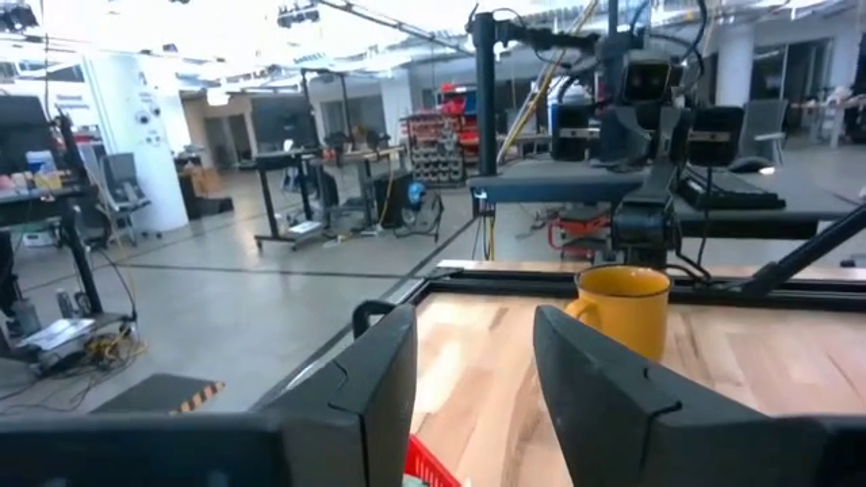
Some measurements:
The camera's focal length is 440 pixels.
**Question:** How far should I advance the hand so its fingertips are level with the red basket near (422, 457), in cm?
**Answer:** The red basket near (422, 457): 16.1 cm.

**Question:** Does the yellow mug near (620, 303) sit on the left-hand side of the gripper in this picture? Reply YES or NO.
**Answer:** NO

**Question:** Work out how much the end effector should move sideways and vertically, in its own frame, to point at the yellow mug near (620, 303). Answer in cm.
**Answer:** It's 19.4 cm right and 17.1 cm down.

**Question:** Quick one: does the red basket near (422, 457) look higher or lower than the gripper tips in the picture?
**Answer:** In the picture, the red basket near (422, 457) appears lower than the gripper tips.

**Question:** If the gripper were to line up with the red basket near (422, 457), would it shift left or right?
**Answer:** That's left.

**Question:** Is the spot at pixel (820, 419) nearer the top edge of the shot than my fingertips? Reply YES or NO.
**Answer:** NO.

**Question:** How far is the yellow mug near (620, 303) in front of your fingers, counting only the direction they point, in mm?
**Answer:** About 343 mm.

